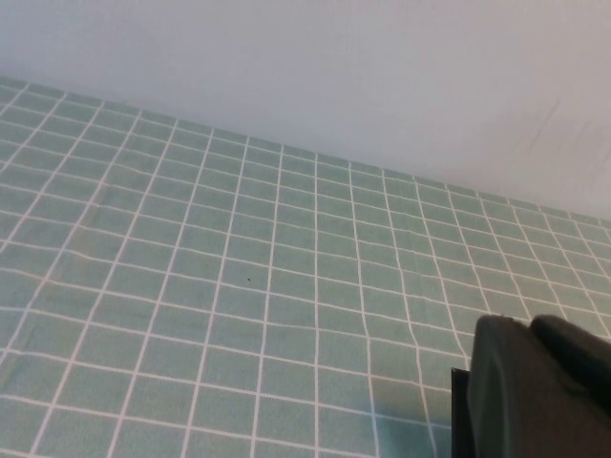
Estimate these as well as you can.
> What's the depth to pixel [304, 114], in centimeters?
76.0cm.
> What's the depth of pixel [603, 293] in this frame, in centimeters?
67.6cm.
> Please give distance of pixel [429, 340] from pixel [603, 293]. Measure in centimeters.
26.8cm.
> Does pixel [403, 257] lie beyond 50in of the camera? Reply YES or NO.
NO.
